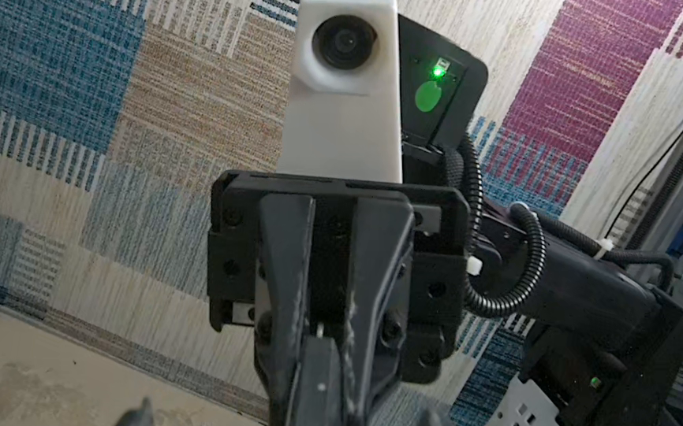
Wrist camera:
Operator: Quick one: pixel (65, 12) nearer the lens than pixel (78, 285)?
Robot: Yes.
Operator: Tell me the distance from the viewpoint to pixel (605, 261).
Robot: 47.9 centimetres.
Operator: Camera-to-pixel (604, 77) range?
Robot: 71.0 centimetres.
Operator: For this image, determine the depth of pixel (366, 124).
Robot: 19.3 centimetres.
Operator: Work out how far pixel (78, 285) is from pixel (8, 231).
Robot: 12.8 centimetres.
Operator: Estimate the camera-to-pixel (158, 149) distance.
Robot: 71.2 centimetres.
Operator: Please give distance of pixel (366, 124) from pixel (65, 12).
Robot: 62.1 centimetres.
